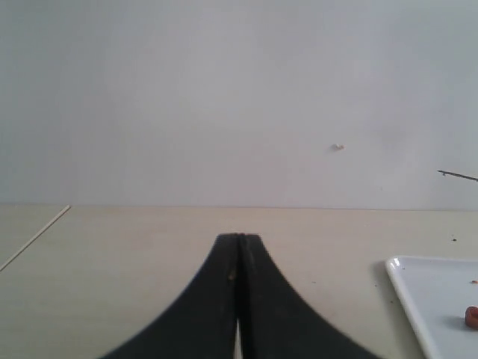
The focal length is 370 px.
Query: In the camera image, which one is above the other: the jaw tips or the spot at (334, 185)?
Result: In the camera image, the spot at (334, 185) is above the jaw tips.
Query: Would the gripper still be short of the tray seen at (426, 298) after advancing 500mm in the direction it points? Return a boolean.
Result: False
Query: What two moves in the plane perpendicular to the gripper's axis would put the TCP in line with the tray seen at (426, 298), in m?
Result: Shift 0.23m right and 0.25m down.
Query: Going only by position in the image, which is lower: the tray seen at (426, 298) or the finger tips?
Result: The tray seen at (426, 298) is lower in the image.
